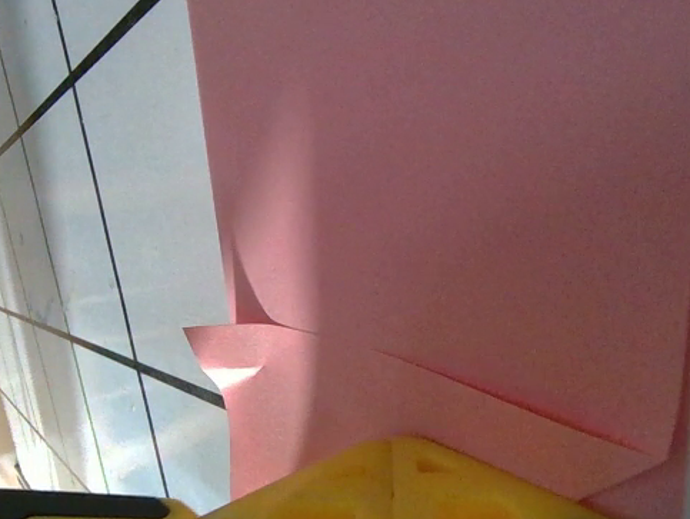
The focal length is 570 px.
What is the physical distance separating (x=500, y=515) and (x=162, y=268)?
123mm

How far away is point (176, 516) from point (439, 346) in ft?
0.23

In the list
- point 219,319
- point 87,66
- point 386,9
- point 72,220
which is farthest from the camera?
point 72,220

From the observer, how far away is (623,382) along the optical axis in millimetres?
60

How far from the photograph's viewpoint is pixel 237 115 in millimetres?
112

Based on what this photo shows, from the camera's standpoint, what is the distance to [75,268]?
0.25 m

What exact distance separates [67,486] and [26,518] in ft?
1.12

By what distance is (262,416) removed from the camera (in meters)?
0.13

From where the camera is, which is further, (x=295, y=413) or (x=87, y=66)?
(x=87, y=66)

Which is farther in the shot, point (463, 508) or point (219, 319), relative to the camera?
point (219, 319)

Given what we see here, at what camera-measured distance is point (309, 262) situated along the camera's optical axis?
0.10m

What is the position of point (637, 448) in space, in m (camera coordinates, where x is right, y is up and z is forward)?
(0.033, -0.021, 0.060)

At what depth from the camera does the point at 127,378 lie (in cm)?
21.8

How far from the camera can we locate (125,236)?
0.606 ft

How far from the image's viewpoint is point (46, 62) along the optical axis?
0.21 metres

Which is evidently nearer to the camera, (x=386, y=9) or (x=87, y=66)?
(x=386, y=9)

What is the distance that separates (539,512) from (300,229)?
0.197ft

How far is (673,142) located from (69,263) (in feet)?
0.82

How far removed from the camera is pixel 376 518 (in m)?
0.07

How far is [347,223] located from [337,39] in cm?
2.8

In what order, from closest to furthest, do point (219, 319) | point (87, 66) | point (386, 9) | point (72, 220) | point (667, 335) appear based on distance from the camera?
point (667, 335), point (386, 9), point (219, 319), point (87, 66), point (72, 220)

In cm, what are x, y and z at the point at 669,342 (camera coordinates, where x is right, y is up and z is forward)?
(3.3, -0.9, 5.6)

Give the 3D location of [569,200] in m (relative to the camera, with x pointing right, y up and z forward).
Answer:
(0.025, 0.006, 0.061)
